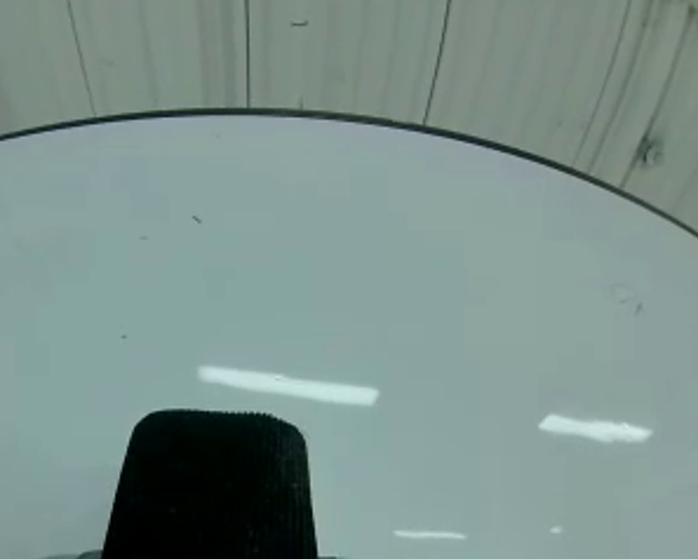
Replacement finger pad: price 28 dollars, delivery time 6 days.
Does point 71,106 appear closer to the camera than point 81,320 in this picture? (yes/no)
no
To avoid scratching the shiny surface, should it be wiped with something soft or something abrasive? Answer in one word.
Soft
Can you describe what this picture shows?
A glossy, pale surface with a curved dark edge reflects bright lights, with a black ribbed part at the bottom and greyish, plank-like panels beyond the edge.
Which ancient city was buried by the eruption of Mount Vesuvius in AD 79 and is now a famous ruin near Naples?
Pompeii
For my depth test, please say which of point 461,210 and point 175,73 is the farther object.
point 175,73
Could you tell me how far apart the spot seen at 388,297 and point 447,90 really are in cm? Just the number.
160.3
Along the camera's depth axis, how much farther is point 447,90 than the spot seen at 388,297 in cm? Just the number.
131.8
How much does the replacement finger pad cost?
The replacement finger pad costs 28 dollars.
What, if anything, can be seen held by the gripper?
No held object can be seen.
